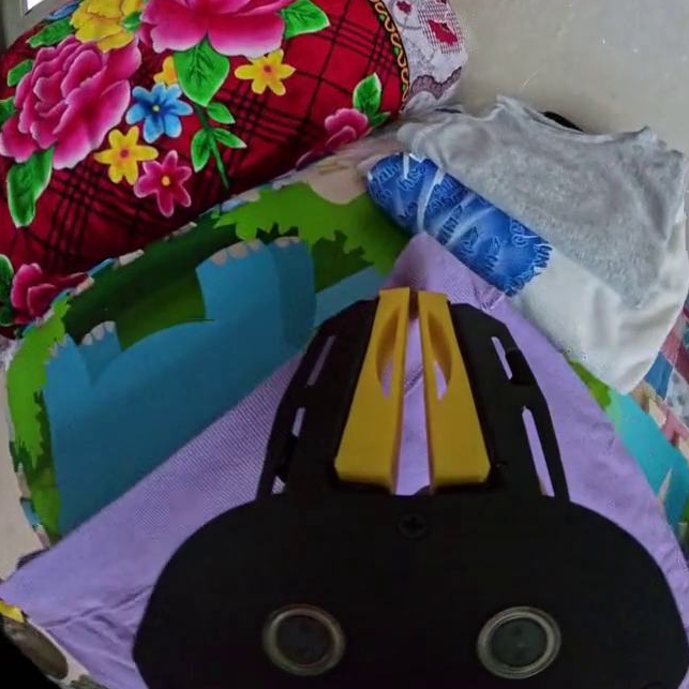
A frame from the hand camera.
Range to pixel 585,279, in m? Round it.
Around 0.24 metres

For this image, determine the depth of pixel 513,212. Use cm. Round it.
Around 26 centimetres

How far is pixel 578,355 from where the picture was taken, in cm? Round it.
Around 25 centimetres

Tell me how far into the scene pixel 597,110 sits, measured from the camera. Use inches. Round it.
Around 11 inches

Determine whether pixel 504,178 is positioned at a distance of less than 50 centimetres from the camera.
Yes

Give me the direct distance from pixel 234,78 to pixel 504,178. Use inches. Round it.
Around 15 inches

